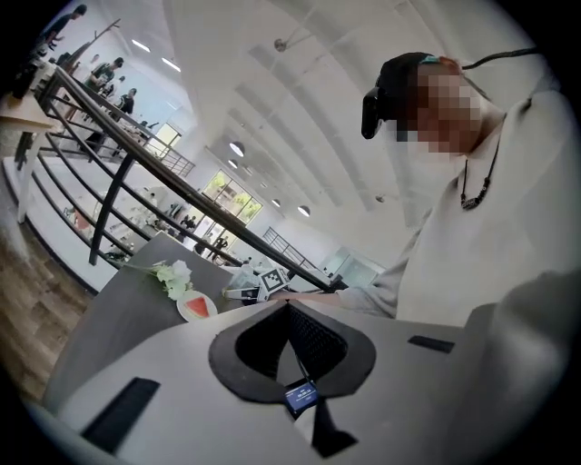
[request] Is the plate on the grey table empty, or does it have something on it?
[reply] It has something on it
[request] Give the depth of the surface at (352,144) relative to the camera. Measure in m.
[reply] 2.66 metres
[request] what is the distance from camera to the surface at (248,166) minus the distance to the slice at (197,306)
Measure in m.
[reply] 5.73 metres
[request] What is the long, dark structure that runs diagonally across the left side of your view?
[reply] A metal railing
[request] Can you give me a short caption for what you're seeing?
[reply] A person in a white top and dark cap stands by a grey table in a bright, high-ceilinged room.
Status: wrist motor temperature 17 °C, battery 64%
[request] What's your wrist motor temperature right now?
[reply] 17 °C
